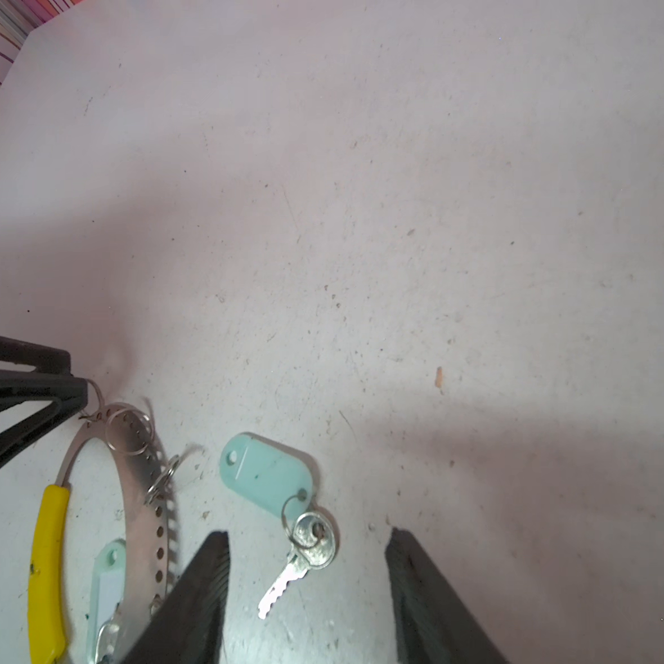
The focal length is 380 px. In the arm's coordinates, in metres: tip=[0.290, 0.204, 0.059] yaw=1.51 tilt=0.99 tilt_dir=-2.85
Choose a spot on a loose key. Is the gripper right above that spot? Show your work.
Loose key: pixel (314, 547)
Spot straight below the gripper: (361, 542)
Error right in the picture ≈ -0.018 m
Error up in the picture ≈ -0.002 m
Picture right, in the arm's axes = (cos(yaw), sin(yaw)) = (cos(1.51), sin(1.51)) = (0.061, 0.998)
Picture up, in the arm's axes = (-sin(yaw), cos(yaw)) = (-0.998, 0.061)
Move = error right × picture right + error up × picture up = -0.018 × (0.061, 0.998) + (-0.002) × (-0.998, 0.061) = (0.001, -0.018) m
Target = tip + move = (0.290, 0.204) + (0.001, -0.018) = (0.291, 0.186) m
Length of the move = √(0.001² + (-0.018)²) = 0.018 m
Lined up (within 0.02 m)? 0.018 < 0.02, so yes
